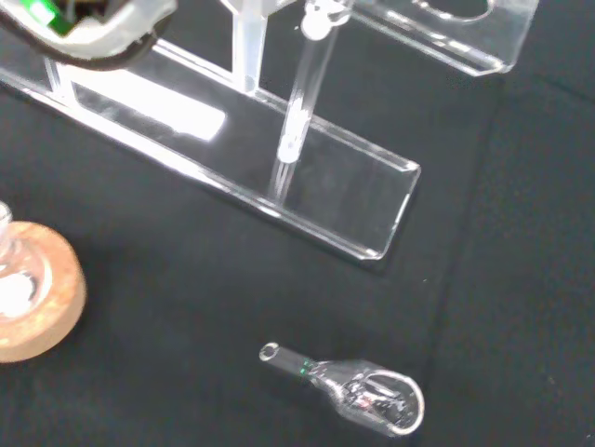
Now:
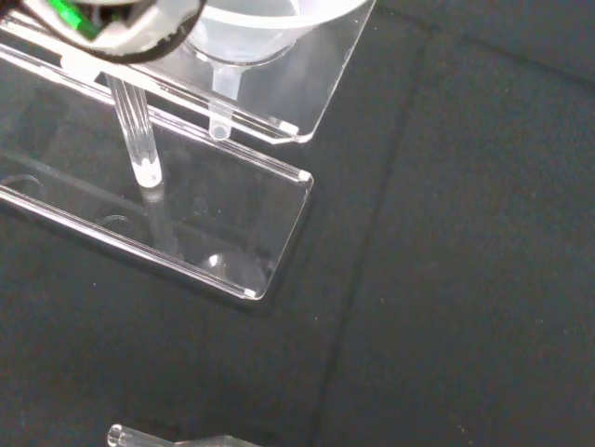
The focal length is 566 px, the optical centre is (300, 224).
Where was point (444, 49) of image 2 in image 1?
[521, 82]
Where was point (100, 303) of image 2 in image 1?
[248, 249]
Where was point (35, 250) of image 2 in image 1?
[195, 203]
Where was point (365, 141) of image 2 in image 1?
[460, 145]
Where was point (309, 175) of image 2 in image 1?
[416, 165]
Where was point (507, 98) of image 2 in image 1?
[574, 124]
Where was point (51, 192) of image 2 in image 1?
[207, 160]
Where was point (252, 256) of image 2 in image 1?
[370, 226]
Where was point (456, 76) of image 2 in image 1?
[531, 103]
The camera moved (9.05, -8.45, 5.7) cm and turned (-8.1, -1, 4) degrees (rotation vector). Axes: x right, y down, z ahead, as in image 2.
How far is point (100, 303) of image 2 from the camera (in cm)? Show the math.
Match in image 1: (248, 249)
Lens distortion: small
Without the rotation = (248, 249) rotated by (8.1, 1, -4) degrees = (257, 172)
Disparity in x = 257 - 100 = 157 px
Pixels from centre = 257 - 300 = -43 px
Depth = (focal length * move right - pixels from centre * move ahead) / disparity = (566 * 9.05 - (-43) * 5.7) / 157 = (5122.3 - (-245.1)) / 157 = 5367.4 / 157 = 34.2 cm
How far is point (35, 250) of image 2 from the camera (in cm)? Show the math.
Match in image 1: (195, 203)
Lens distortion: small
Without the rotation = (195, 203) rotated by (8.1, 1, -4) degrees = (200, 129)
Disparity in x = 200 - 35 = 165 px
Pixels from centre = 200 - 300 = -100 px
Depth = (focal length * move right - pixels from centre * move ahead) / disparity = (566 * 9.05 - (-100) * 5.7) / 165 = (5122.3 - (-570)) / 165 = 5692.3 / 165 = 34.5 cm
